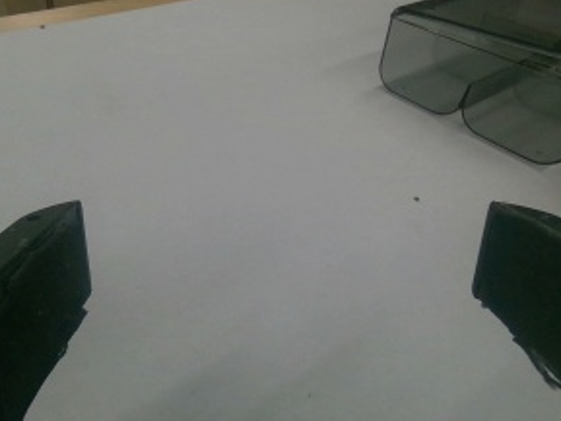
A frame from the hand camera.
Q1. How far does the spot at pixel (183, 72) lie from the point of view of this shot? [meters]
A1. The spot at pixel (183, 72) sits 0.283 m from the camera.

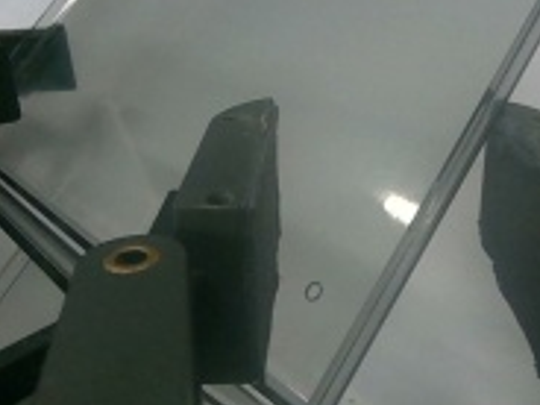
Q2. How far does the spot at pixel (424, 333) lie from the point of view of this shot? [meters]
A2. The spot at pixel (424, 333) sits 0.129 m from the camera.

